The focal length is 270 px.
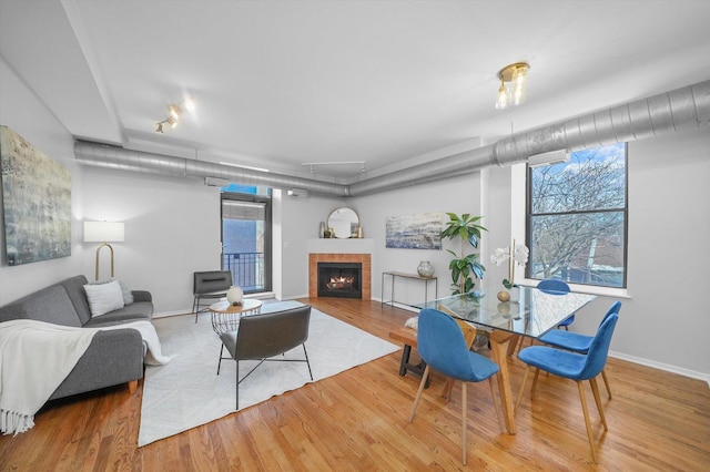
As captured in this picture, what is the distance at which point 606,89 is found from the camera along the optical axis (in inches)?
100.0

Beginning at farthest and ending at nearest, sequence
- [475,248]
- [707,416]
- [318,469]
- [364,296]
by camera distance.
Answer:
[364,296], [475,248], [707,416], [318,469]

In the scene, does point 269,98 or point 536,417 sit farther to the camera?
point 269,98

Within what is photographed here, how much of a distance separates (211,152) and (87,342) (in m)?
3.40

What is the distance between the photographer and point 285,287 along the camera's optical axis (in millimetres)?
5734

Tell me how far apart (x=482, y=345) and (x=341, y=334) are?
1.82 metres

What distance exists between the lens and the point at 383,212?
558 cm

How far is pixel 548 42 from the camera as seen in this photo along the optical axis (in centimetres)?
192

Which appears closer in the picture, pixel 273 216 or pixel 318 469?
pixel 318 469

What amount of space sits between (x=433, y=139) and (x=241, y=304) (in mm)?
3437

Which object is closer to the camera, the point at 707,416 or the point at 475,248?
the point at 707,416

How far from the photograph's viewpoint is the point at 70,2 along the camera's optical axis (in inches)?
61.4

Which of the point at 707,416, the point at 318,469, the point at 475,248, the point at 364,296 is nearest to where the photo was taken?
the point at 318,469

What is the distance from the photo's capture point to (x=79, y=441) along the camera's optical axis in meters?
1.74

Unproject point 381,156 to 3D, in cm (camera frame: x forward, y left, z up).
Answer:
(477, -47, 143)

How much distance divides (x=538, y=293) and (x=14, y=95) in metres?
5.01

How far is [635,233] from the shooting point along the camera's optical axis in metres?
2.95

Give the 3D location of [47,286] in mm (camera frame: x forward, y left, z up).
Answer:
(2664, 3088, -506)

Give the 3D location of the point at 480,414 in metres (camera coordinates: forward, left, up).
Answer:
(2.05, -0.97, -1.38)

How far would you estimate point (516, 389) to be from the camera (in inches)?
93.8

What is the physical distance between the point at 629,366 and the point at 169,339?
535 cm

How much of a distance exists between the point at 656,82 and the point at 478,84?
158cm

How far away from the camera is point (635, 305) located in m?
2.94
